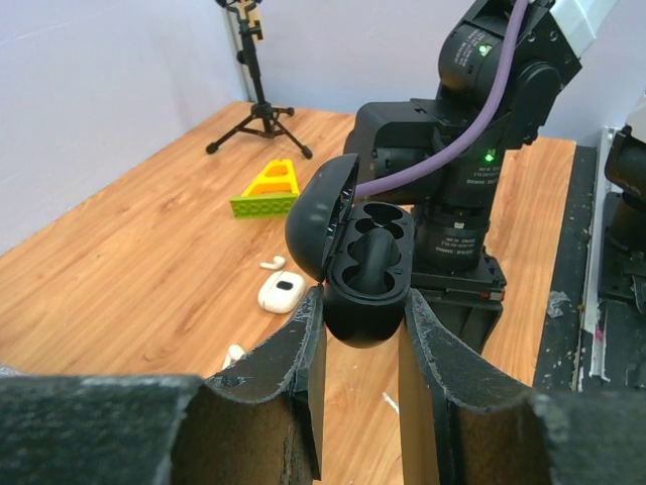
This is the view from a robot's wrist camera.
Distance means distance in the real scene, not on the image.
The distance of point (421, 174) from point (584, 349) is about 10.7 inches.
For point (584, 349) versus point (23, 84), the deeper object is point (23, 84).
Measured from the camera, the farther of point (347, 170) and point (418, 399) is point (347, 170).
